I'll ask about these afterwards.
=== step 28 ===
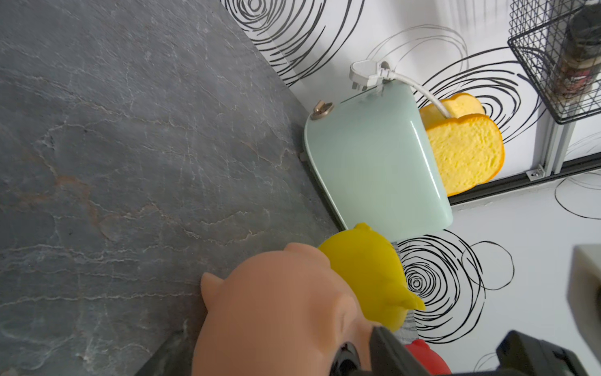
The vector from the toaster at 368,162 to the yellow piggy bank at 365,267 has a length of 140 mm.
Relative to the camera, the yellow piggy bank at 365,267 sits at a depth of 291 mm.
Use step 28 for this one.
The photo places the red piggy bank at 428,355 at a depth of 406 mm.
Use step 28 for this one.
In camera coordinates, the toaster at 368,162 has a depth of 375 mm.
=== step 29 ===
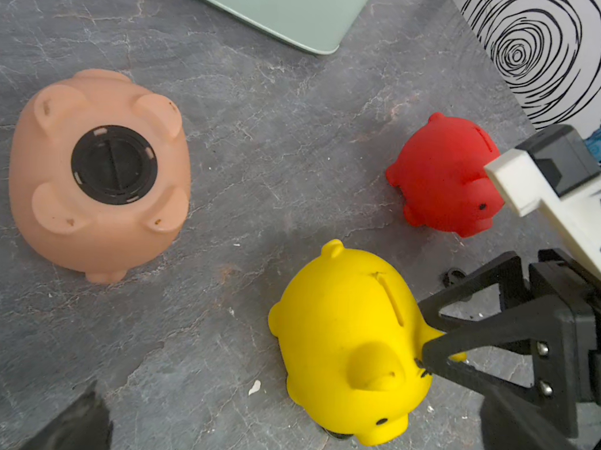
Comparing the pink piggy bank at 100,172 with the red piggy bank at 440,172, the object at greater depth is the red piggy bank.
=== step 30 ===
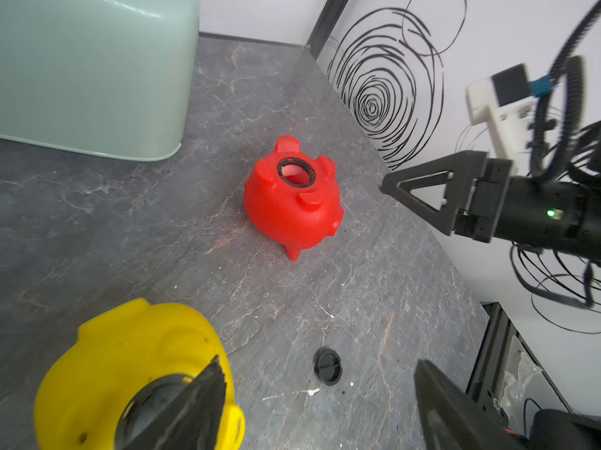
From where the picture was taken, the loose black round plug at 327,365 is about 297 mm away.
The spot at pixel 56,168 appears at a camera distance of 263 mm.
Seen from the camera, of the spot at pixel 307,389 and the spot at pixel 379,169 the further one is the spot at pixel 379,169.
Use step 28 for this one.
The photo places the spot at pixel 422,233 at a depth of 431 mm.
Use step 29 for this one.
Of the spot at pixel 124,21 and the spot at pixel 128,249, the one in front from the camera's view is the spot at pixel 128,249.
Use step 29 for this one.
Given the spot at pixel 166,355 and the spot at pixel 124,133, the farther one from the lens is the spot at pixel 166,355.
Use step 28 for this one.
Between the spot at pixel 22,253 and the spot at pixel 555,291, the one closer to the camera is the spot at pixel 22,253.
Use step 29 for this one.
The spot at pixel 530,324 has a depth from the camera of 211 mm.
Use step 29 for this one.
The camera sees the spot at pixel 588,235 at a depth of 218 mm.
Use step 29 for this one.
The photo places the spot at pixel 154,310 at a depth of 283 mm.
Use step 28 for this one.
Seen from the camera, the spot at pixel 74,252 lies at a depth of 131 mm.
